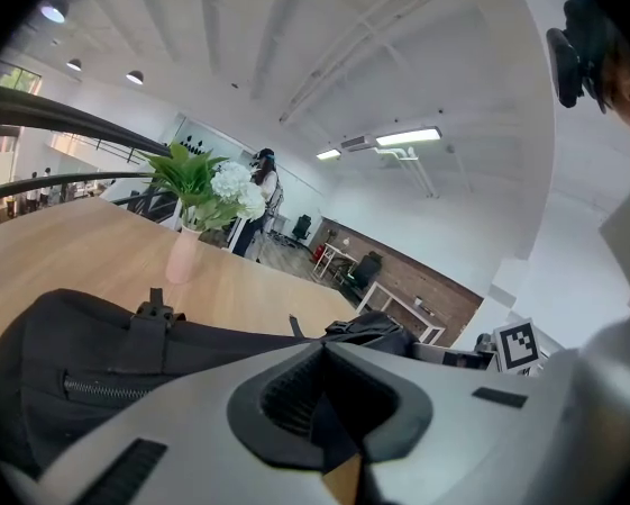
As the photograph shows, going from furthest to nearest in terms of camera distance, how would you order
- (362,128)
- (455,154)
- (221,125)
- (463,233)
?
(221,125) > (362,128) > (463,233) > (455,154)

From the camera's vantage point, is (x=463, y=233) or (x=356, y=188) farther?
(x=356, y=188)

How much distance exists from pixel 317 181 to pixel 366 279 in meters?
3.993

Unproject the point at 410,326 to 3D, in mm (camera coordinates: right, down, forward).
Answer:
(1662, 1283, 2551)

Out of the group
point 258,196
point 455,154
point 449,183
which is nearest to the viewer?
point 258,196

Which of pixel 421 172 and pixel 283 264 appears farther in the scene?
pixel 283 264

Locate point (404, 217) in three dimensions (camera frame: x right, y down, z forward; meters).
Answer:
(1.924, -0.765, 3.357)

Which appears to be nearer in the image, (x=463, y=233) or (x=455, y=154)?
(x=455, y=154)

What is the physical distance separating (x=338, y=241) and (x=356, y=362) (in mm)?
4804

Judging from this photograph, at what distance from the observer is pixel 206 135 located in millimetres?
4437

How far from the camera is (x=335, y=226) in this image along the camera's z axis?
17.458 ft

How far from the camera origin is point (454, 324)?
201.4 centimetres

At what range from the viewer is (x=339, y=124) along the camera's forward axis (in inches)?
140.00

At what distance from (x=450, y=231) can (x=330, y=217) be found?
3.696 metres

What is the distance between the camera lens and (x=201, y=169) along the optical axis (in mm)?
248

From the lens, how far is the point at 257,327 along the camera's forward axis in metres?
0.344

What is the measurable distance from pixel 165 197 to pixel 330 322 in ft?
7.972

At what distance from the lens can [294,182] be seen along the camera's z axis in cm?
553.6

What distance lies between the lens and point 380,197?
13.555ft

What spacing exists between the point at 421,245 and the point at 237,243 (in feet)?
10.114

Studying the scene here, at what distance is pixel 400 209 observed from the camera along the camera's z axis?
3.515 meters

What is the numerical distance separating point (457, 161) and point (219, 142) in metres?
6.344

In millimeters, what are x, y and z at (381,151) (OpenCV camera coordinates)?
(1173, -1828, 2687)
